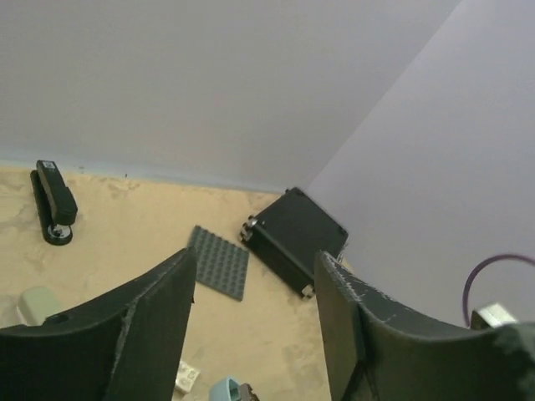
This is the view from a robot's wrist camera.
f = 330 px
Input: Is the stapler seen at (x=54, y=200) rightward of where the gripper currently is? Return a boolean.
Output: false
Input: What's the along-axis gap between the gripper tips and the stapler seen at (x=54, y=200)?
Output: 0.226 m
